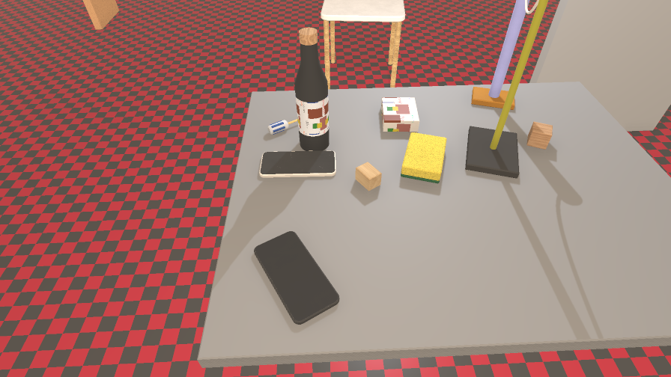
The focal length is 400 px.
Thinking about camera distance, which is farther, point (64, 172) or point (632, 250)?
point (64, 172)

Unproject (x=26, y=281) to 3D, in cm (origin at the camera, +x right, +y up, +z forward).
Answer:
(-113.5, -34.2, 145.4)

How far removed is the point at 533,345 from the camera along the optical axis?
51.3 centimetres

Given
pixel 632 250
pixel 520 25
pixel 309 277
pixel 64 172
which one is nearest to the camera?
pixel 309 277

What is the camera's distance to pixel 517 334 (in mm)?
517

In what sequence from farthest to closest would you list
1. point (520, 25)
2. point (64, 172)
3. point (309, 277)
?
point (64, 172) → point (520, 25) → point (309, 277)

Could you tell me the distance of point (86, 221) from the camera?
1.658 m

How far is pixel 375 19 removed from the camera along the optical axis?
6.663ft

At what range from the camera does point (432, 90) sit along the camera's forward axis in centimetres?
95.1

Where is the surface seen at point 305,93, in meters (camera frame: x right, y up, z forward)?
(-0.053, 0.168, 0.695)

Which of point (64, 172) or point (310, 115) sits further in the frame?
point (64, 172)

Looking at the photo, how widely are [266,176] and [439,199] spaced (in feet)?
1.037

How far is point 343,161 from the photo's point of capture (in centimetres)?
76.6

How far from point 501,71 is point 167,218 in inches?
54.85

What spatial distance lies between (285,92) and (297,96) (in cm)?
25.2

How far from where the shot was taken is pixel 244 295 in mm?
562

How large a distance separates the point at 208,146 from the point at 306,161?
1.398m

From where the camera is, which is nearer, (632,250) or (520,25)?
(632,250)

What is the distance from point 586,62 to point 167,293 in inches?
78.75

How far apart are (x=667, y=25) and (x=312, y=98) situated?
5.958 ft

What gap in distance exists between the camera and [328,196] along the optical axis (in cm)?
70.0

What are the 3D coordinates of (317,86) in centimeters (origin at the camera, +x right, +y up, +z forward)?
(-3.1, 17.8, 69.0)

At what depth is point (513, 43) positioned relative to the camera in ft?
2.646
